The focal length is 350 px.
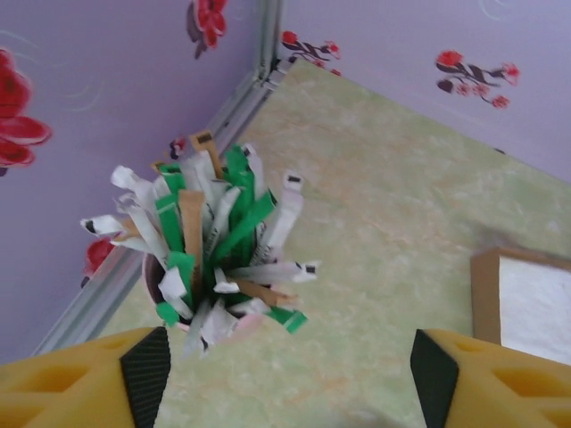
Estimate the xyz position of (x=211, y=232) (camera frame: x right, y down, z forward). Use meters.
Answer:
(-0.057, 0.014, 0.267)

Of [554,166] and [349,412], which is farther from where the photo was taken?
[554,166]

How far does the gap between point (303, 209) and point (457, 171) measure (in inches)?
9.62

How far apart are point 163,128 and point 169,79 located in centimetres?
6.6

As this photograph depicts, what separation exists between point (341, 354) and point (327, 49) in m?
0.442

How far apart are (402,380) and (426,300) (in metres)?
0.101

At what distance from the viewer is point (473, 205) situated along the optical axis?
50.1cm

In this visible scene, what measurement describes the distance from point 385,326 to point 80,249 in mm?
374

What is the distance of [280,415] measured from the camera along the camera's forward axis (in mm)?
375

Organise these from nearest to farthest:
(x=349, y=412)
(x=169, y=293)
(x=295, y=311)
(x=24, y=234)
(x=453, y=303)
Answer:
(x=169, y=293)
(x=295, y=311)
(x=24, y=234)
(x=349, y=412)
(x=453, y=303)

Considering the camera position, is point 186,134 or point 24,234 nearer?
point 24,234

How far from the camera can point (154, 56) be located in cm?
36.5

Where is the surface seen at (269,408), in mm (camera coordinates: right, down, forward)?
(-17, 211, 376)

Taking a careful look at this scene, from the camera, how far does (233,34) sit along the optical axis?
1.601 feet

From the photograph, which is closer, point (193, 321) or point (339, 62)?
point (193, 321)

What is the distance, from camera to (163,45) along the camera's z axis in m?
0.368

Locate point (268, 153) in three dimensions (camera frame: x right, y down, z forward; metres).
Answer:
(-0.025, -0.086, 0.502)

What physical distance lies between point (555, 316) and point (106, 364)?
0.511 meters

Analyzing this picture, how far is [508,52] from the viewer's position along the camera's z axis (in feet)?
1.392

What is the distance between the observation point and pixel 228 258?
0.962 feet

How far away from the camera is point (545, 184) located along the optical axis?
20.80 inches

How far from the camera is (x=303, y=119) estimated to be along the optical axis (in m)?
0.532

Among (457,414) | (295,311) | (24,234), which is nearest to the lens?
(457,414)
